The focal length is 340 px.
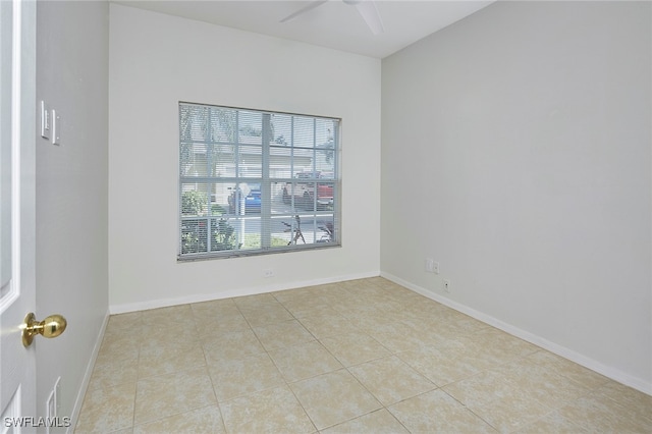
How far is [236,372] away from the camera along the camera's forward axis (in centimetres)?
217

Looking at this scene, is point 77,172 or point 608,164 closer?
point 77,172

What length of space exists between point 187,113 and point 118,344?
219 cm

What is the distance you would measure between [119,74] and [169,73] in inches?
16.5

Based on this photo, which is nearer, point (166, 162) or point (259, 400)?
point (259, 400)

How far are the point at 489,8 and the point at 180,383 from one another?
3.76 metres

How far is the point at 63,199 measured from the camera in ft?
4.99

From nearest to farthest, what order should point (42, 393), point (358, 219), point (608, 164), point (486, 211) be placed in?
point (42, 393) < point (608, 164) < point (486, 211) < point (358, 219)

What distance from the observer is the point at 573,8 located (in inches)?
92.1

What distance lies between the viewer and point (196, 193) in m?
3.47

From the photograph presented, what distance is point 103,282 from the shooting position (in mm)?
2783

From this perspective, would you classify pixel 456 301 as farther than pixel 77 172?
Yes

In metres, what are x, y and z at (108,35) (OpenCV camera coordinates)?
(-1.91, -1.60, 2.96)

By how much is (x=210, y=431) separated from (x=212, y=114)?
2878 millimetres

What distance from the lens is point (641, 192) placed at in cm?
204

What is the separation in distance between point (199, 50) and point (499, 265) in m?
3.49

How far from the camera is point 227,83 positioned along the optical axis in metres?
3.48

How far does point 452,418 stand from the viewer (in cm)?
176

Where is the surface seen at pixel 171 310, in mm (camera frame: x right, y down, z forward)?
(-1481, 895, 3227)

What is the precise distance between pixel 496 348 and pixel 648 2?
2403mm

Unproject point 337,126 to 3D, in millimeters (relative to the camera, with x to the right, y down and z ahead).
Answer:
(146, -1127, 4203)

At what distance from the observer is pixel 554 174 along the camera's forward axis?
2.49 meters

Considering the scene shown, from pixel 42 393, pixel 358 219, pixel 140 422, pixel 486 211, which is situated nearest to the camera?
pixel 42 393
